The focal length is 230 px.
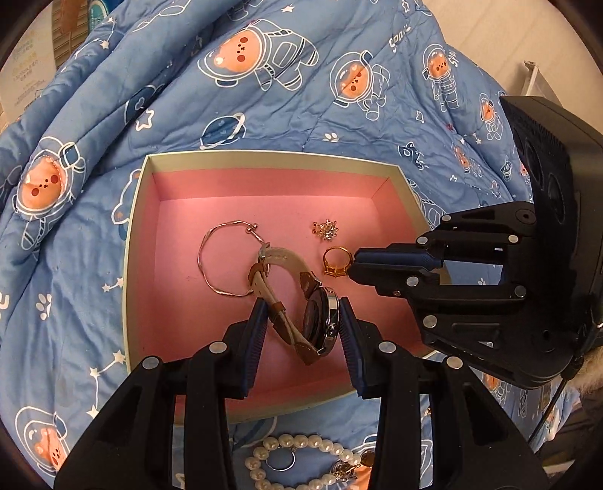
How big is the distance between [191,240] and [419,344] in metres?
0.184

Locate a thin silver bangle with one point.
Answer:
[205, 260]

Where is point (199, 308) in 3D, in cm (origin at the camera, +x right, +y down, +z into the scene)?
(-6.4, 4.1, 13.2)

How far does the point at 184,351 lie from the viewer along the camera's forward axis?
0.383ft

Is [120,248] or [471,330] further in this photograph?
[120,248]

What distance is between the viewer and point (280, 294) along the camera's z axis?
0.152m

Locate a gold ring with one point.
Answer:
(336, 261)

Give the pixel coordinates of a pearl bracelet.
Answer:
[302, 449]

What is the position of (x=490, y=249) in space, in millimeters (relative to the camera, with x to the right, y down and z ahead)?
(112, 3, 104)

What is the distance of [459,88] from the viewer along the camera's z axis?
0.288 m

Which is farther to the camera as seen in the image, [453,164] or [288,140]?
[453,164]

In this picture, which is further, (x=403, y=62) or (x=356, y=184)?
(x=403, y=62)

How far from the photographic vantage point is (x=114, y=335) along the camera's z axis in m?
0.100

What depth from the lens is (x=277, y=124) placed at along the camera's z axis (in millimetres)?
221

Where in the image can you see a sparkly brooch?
[326,229]

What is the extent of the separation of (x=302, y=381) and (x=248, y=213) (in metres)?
0.125

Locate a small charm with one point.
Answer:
[345,469]

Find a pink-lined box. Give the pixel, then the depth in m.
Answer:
(143, 211), 0.113 m

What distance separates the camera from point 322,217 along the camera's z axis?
192mm

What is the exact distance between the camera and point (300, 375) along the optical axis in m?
0.131

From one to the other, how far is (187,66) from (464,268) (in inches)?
14.16

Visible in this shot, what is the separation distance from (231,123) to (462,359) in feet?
0.814

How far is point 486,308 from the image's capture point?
7.9 cm
